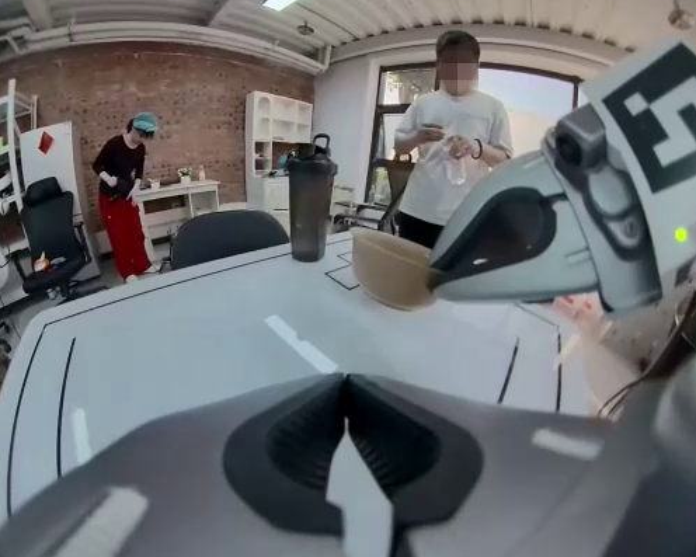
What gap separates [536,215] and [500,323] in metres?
0.250

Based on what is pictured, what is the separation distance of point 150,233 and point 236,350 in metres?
2.936

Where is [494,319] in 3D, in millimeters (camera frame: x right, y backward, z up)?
(239, -307, -68)

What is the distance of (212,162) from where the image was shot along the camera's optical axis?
7.563 ft

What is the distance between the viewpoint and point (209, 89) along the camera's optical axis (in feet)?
5.878

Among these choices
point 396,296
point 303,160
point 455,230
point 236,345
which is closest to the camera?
point 455,230

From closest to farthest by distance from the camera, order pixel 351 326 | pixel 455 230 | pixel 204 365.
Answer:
pixel 455 230, pixel 204 365, pixel 351 326

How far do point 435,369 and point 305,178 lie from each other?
0.334 m

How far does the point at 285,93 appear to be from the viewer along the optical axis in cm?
254.3

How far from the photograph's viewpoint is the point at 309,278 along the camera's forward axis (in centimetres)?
35.8

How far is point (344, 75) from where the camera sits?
244.1 cm

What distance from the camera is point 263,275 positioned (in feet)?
1.143

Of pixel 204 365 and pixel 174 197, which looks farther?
pixel 174 197

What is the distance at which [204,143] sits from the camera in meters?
2.110

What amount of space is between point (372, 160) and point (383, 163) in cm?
19.1

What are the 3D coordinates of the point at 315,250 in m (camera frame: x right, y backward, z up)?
(-0.063, -0.400, 0.054)

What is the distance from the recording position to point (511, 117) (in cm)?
171.2

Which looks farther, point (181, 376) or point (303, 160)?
point (303, 160)

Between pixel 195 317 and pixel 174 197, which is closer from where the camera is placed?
pixel 195 317

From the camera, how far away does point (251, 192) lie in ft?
8.897

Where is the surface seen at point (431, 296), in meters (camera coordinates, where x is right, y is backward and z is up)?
(0.065, -0.160, -0.015)

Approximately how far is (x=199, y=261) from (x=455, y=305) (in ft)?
2.459

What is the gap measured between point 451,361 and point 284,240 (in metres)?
0.720
